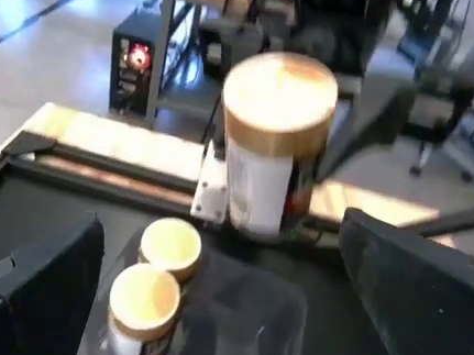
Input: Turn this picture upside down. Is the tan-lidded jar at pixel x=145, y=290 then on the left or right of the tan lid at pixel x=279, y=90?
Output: Right.
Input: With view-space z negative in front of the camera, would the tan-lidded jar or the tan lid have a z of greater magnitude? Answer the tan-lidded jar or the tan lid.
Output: The tan-lidded jar.
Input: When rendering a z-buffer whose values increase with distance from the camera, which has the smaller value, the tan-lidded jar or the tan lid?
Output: The tan lid.
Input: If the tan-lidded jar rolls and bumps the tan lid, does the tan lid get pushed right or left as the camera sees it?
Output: Right.
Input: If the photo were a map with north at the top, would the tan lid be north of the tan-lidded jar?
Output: Yes.
